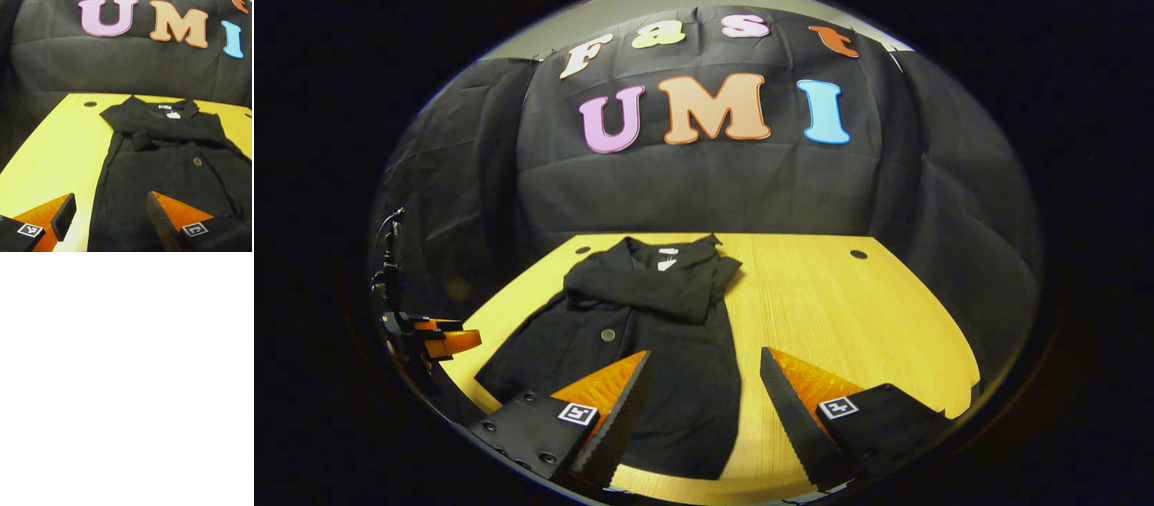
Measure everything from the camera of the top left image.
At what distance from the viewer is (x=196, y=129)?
33.9cm

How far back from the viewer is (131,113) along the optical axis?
443 millimetres

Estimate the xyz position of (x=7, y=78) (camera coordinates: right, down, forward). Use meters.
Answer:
(-0.638, -0.305, 0.554)

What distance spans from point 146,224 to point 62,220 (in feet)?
0.44

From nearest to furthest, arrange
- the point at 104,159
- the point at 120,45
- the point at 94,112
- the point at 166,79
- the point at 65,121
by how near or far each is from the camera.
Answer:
the point at 104,159 → the point at 65,121 → the point at 94,112 → the point at 120,45 → the point at 166,79

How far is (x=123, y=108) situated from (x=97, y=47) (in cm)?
41.1

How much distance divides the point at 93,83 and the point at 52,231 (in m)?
0.74

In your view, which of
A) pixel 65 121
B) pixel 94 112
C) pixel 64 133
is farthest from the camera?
pixel 94 112

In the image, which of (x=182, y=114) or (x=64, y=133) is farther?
(x=182, y=114)

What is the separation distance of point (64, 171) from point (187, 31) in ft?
2.77

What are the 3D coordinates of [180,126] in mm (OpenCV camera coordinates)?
(137, 0, 349)

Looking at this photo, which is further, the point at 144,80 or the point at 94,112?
the point at 144,80

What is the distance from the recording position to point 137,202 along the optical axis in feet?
0.64

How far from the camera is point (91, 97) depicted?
0.65 meters

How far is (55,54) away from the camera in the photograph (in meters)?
0.61

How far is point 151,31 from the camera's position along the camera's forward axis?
0.56 m

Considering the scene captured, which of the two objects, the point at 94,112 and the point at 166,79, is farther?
the point at 166,79

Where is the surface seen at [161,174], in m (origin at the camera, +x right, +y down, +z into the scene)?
(0.067, 0.099, 0.246)

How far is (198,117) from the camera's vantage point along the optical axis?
43.6cm

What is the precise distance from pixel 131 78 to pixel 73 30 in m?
0.43

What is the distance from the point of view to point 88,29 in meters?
0.56

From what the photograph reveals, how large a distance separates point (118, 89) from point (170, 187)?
63.4cm

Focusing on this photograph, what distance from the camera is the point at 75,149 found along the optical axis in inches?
12.16
